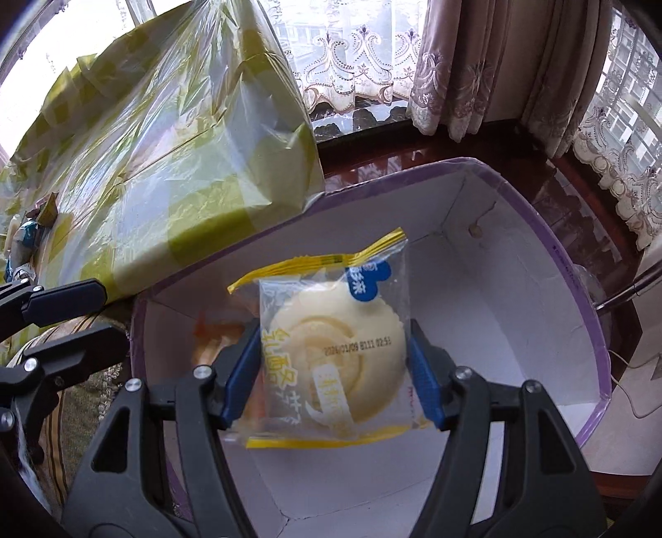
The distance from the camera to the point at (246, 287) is 0.115 m.
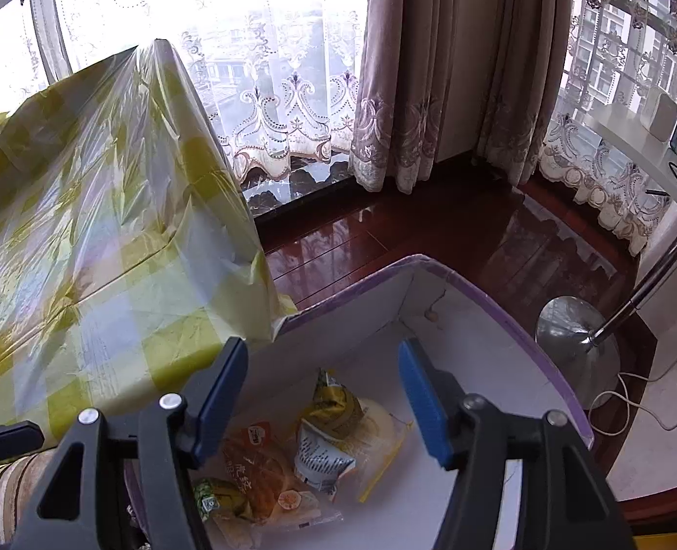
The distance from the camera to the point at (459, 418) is 0.073 m.
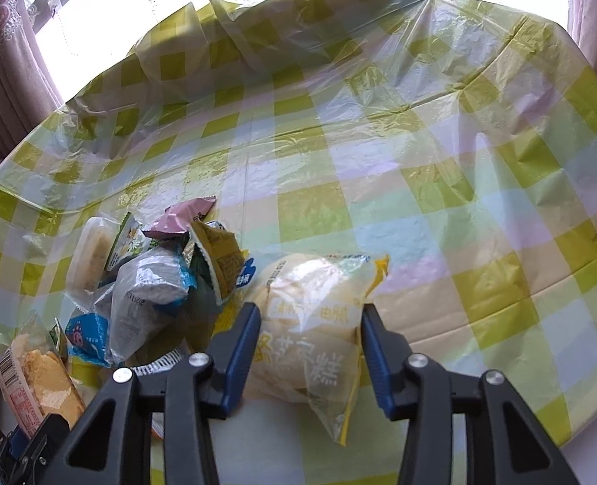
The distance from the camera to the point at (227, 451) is 0.119 m.
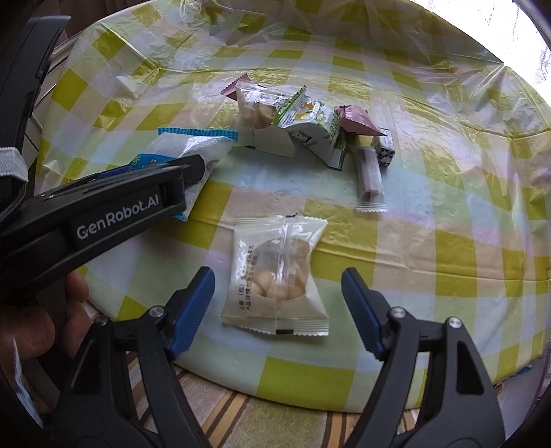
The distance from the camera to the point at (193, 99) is 0.230 m.
